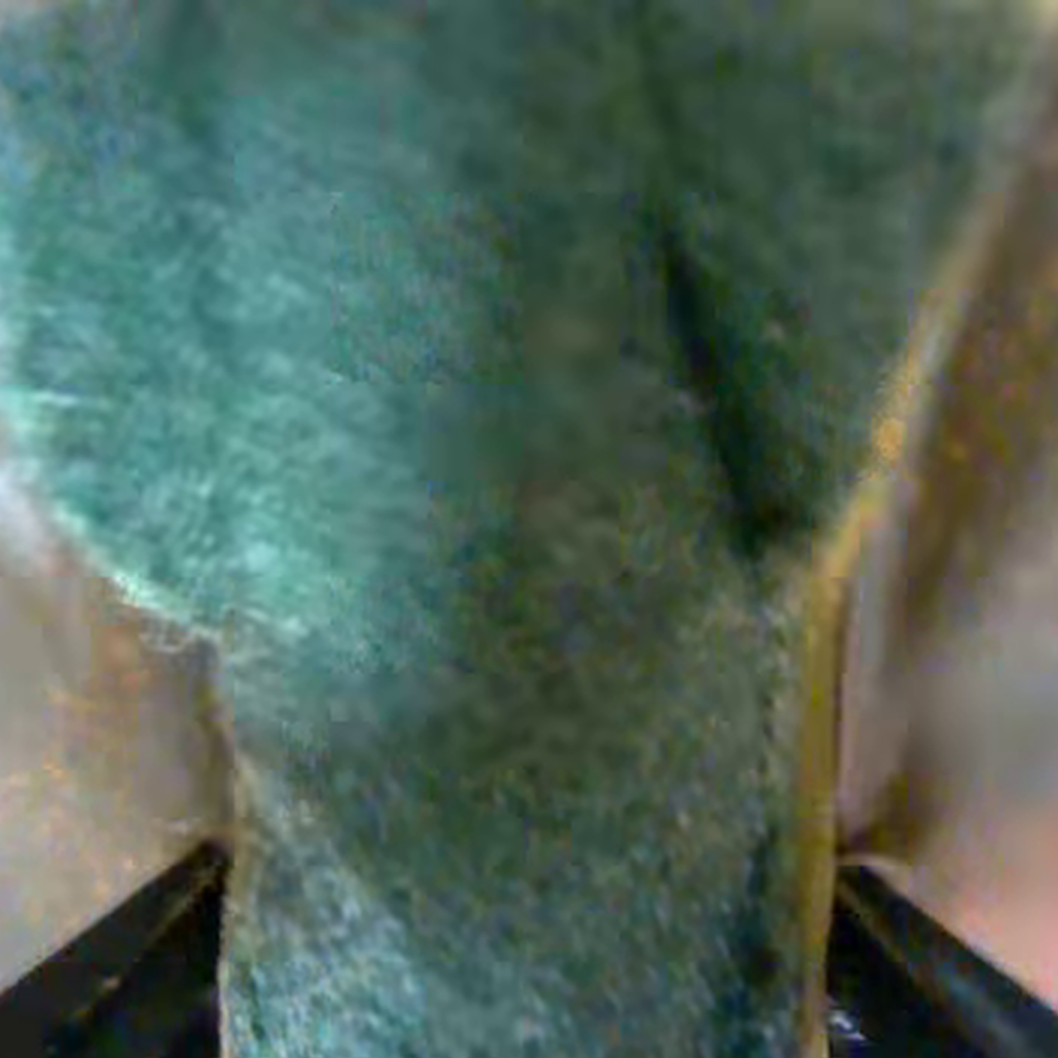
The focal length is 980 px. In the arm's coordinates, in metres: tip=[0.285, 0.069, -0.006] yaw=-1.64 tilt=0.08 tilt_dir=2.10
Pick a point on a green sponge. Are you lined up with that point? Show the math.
Green sponge: pixel (497, 452)
Going straight down, the gripper lands at: (512, 895)
Error right in the picture ≈ -0.001 m
Error up in the picture ≈ 0.047 m
Picture right, in the arm's axes = (cos(yaw), sin(yaw)) = (cos(-1.64), sin(-1.64)) = (-0.069, -0.998)
Picture up, in the arm's axes = (-sin(yaw), cos(yaw)) = (0.998, -0.069)
Move = error right × picture right + error up × picture up = -0.001 × (-0.069, -0.998) + 0.047 × (0.998, -0.069) = (0.047, -0.002) m
Goal = tip + move = (0.285, 0.069) + (0.047, -0.002) = (0.332, 0.067) m
Length of the move = √(0.047² + (-0.002)²) = 0.047 m
Lined up (within 0.02 m)? 0.047 ≥ 0.02, so no
